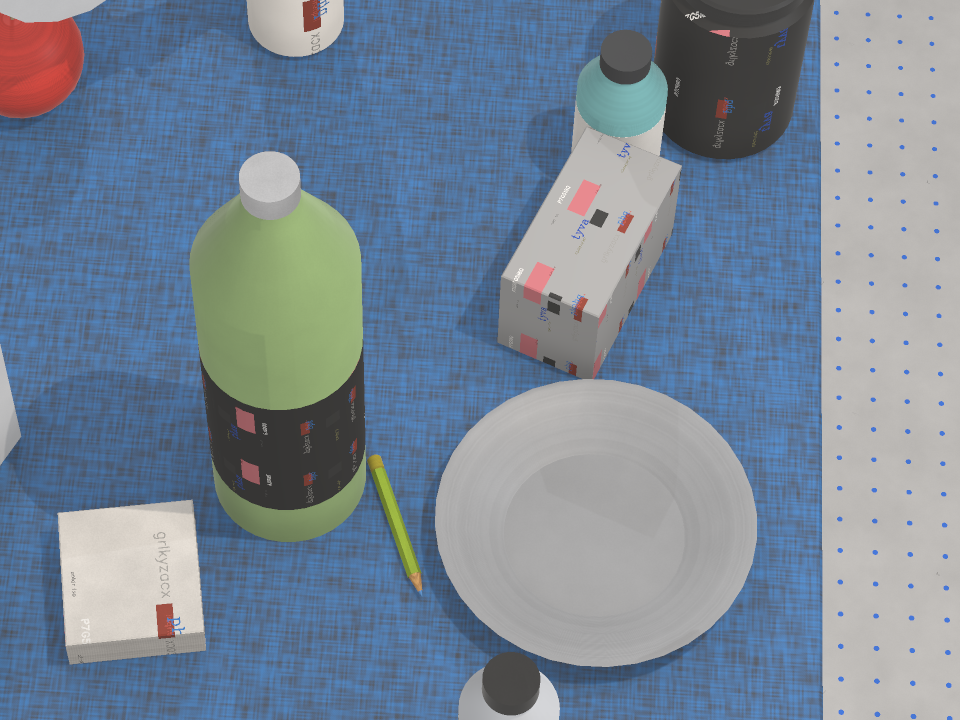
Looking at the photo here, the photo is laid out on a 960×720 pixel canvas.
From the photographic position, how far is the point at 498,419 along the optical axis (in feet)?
5.720

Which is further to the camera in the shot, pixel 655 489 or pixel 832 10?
pixel 832 10

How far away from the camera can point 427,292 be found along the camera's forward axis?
181.0 cm

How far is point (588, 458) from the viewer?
5.746 feet

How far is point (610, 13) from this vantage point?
1917mm

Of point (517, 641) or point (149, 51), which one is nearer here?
point (517, 641)

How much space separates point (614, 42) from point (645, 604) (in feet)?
1.072

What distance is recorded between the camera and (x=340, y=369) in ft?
5.195

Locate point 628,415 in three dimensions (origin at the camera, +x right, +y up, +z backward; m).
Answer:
(0.086, -0.032, -1.754)

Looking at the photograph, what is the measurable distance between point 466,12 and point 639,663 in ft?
1.512

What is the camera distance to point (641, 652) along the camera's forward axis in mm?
1672

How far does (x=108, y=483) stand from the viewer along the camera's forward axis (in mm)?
1741

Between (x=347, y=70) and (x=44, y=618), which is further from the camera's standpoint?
(x=347, y=70)

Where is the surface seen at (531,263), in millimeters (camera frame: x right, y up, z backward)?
(30, 55, -1732)

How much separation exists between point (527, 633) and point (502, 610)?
2.0cm

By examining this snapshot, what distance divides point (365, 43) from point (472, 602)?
40.5 centimetres

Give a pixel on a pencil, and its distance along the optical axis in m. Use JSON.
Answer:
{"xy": [395, 521], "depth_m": 1.724}

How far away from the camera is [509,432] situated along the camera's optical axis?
1745 mm
